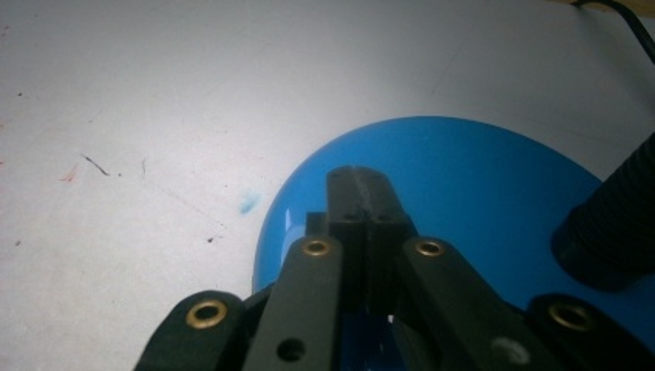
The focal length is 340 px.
[INFO] pixel (98,98) behind pixel (230,158) (depth): 3.5 cm
[INFO] pixel (614,76) behind pixel (576,285) (depth): 10.7 cm
[INFO] pixel (108,255) distance from lens: 14.0 cm
